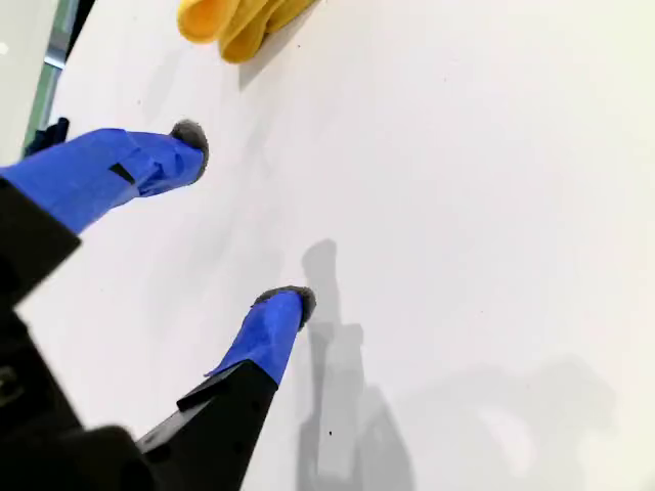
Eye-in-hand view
how far away is the surface at (392, 119) from the camera in this shot
Measure in centimetres. Return JSON. -> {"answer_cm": 17.2}
Which of the surface at (378, 382) and the surface at (284, 167) is the camera farther from? Return JSON. -> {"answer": "surface at (284, 167)"}
What is the depth value of the surface at (505, 186)? Measure in centimetres. Return JSON. -> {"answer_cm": 13.3}
depth of the surface at (148, 269)
Measure in centimetres. Return JSON. -> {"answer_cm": 30.2}
Find the depth of the surface at (559, 106). Measure in centimetres. Return JSON. -> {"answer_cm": 12.6}
Calculate the distance from the surface at (284, 167) to the surface at (559, 106). Measure in centimetres. Return JSON. -> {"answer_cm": 12.4}
How far would I have to move to get from the surface at (505, 186) to the surface at (378, 382) in a straight line? Measure in centimetres. Return JSON. -> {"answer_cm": 7.4}
Is the surface at (356, 71) less than 9 centimeters from the camera? Return JSON. -> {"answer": false}
